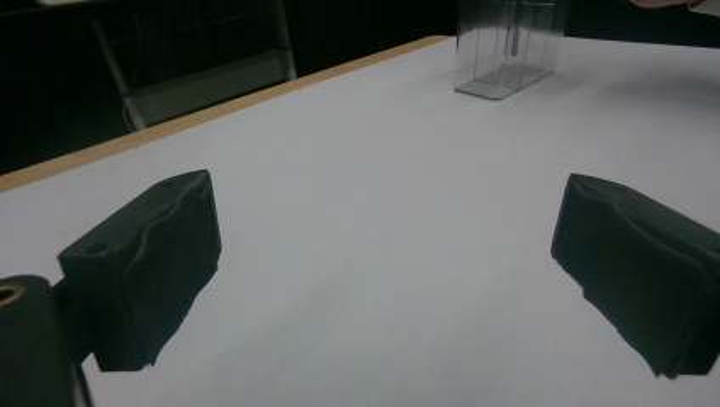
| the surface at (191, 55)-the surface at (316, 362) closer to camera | The surface at (316, 362). |
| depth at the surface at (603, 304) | 8.0 cm. |
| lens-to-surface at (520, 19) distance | 35.8 cm. |
